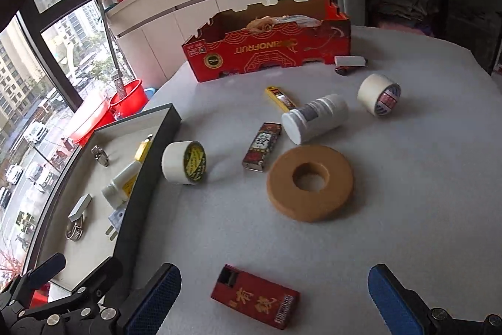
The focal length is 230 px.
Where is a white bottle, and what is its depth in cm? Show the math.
Location: (303, 123)
Opposite edges: (308, 103), (323, 133)
Size in the image = sqrt((323 - 308)^2 + (133 - 103)^2) = 34 px
Real size ≈ 3.6 cm
Distance from the camera = focal length * real size / size in the image = 230 * 3.6 / 34 = 24.4 cm
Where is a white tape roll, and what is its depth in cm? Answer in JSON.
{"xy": [379, 94], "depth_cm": 22.2}
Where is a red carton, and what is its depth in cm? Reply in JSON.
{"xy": [223, 47], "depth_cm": 32.2}
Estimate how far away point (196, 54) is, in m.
0.33
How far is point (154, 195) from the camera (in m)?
0.26
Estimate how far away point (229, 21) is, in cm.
45.0
